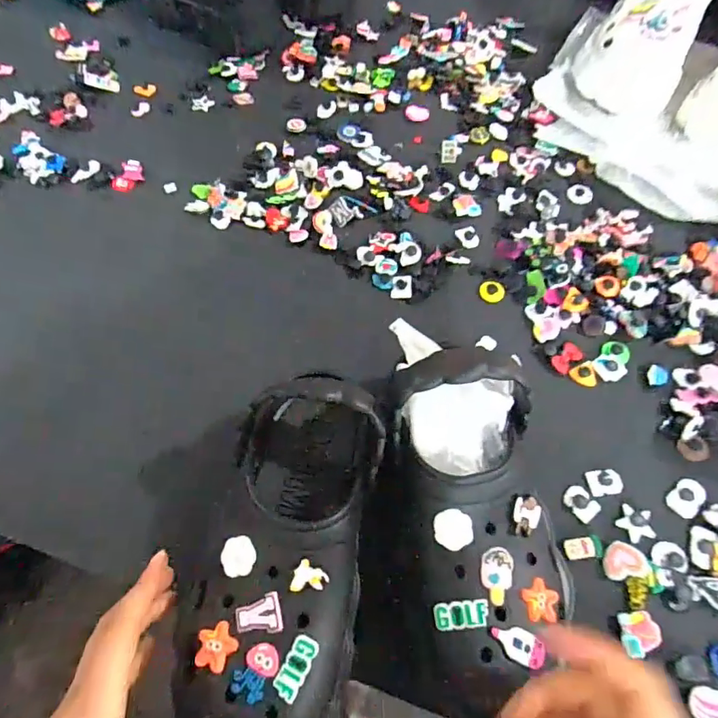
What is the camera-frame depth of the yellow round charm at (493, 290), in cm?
50.1
